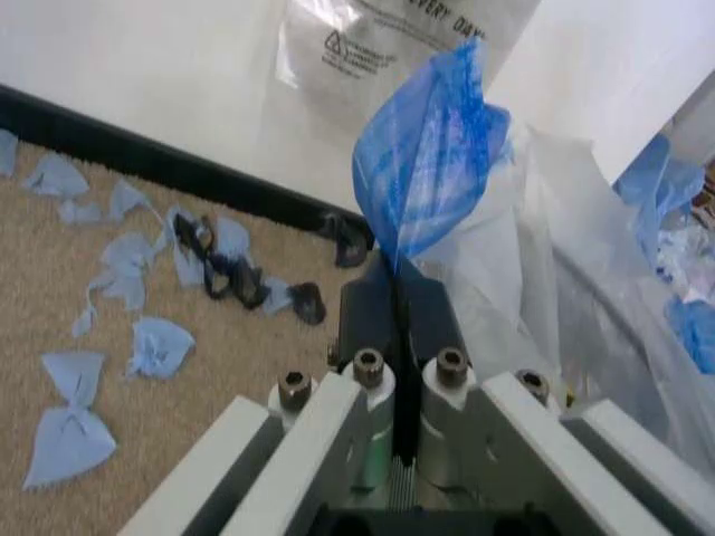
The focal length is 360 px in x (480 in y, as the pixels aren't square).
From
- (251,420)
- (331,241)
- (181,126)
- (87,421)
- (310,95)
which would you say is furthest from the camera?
(331,241)

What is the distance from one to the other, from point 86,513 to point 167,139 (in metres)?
0.336

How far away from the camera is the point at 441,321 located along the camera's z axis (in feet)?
0.337

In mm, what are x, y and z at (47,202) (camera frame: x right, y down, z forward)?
(-358, -57, 416)

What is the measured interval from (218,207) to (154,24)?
0.631 ft

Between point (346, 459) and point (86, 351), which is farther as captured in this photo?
point (86, 351)

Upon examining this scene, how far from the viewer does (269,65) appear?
450 millimetres

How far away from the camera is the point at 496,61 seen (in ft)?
1.661

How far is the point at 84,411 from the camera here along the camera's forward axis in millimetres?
327

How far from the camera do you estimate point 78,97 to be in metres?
0.430

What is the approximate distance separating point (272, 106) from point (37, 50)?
25.4cm

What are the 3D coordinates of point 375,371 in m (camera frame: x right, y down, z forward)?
(0.005, 0.018, 0.085)

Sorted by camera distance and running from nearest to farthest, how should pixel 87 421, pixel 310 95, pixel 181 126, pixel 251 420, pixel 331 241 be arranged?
pixel 251 420
pixel 87 421
pixel 310 95
pixel 181 126
pixel 331 241

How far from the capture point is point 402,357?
0.325 ft

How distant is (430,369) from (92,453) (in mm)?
355

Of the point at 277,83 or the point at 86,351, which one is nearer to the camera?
the point at 86,351

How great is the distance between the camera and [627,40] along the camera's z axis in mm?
529

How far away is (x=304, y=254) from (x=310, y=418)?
20.33 inches

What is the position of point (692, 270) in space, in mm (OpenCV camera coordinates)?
(817, 5, 877)

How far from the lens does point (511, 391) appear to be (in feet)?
0.239

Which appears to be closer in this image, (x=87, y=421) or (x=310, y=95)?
(x=87, y=421)

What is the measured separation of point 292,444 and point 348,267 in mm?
546

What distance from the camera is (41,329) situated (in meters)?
0.349
